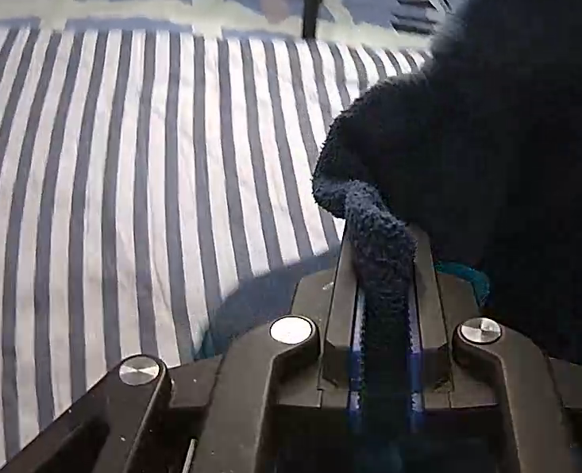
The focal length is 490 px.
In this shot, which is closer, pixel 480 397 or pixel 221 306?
pixel 480 397

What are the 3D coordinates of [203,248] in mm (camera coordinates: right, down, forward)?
(-57, 9, 323)

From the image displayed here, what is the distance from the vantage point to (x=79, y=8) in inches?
16.27

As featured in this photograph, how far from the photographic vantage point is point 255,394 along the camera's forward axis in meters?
0.07

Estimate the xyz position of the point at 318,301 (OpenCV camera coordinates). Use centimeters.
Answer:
(0.5, 1.3, 9.5)

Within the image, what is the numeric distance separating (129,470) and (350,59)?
0.45 metres

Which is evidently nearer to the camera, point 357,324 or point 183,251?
point 357,324

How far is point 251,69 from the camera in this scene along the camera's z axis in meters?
0.42

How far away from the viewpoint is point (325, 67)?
1.447 feet

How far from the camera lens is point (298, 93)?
1.366 ft

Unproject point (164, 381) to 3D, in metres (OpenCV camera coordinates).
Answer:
(-0.020, 0.023, 0.075)

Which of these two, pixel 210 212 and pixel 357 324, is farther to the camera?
pixel 210 212

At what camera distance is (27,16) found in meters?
0.39

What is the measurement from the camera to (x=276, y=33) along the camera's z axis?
455mm

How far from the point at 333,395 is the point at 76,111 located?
342 millimetres

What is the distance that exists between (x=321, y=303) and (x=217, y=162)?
27.9cm

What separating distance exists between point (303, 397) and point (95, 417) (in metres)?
0.03

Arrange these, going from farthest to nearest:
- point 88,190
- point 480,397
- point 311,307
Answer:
point 88,190 > point 311,307 > point 480,397

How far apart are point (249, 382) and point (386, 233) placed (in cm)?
4.7

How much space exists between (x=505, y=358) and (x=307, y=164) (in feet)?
1.04

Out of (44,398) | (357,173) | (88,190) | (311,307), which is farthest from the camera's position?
(88,190)

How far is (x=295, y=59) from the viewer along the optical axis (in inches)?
17.18

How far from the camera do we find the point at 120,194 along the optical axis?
12.83 inches
